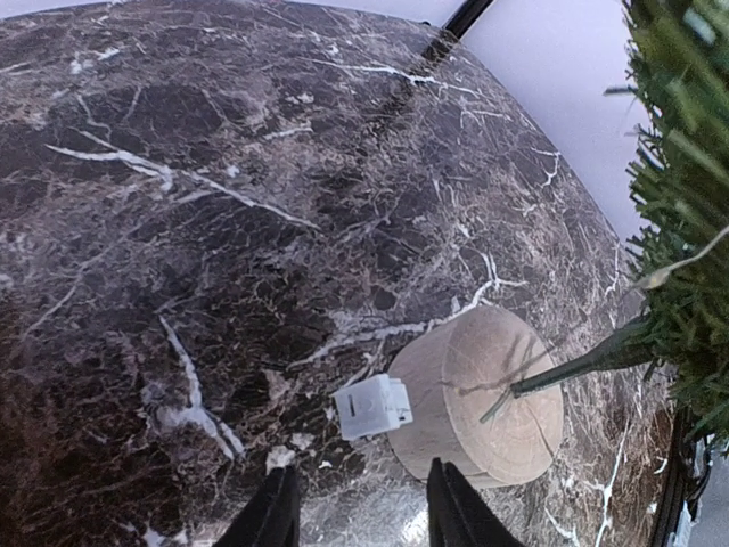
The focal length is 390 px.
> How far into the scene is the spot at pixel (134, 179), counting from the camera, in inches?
7.2 inches
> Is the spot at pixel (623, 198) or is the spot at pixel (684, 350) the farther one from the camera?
the spot at pixel (623, 198)
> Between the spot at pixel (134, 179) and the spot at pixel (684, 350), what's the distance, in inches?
9.9 inches
